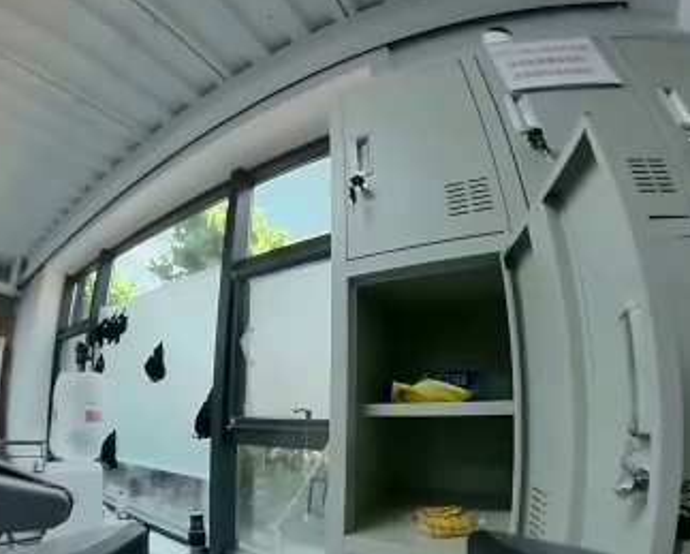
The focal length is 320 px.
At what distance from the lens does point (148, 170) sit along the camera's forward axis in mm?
1979

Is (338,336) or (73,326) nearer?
(338,336)

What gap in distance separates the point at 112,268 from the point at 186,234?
1.090 m

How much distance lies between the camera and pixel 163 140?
1.859 m

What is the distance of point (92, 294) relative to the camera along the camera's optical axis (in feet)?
8.033

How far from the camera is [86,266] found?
9.211 ft

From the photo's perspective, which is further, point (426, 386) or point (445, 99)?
point (445, 99)

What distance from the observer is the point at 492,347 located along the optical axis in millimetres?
779

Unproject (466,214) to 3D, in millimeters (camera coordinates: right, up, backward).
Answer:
(185, 99, -506)

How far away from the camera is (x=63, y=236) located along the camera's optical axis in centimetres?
241.9

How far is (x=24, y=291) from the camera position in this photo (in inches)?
113.39

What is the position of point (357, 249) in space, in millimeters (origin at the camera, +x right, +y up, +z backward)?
(22, 47, -563)

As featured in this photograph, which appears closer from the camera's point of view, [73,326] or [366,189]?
[366,189]

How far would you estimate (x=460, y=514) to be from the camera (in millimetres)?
407

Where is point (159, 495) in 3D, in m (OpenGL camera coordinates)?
(-1.159, -1.299, -1.487)

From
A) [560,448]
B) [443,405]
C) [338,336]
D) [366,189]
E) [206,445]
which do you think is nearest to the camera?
[560,448]

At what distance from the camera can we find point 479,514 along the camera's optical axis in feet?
1.584

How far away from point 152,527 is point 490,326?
80.93 inches

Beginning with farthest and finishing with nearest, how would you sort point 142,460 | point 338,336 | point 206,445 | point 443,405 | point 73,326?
point 73,326, point 142,460, point 206,445, point 338,336, point 443,405

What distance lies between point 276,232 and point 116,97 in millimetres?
1306

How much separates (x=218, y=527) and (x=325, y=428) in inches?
29.84

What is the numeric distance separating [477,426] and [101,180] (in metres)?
2.925

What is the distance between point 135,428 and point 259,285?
132.9cm
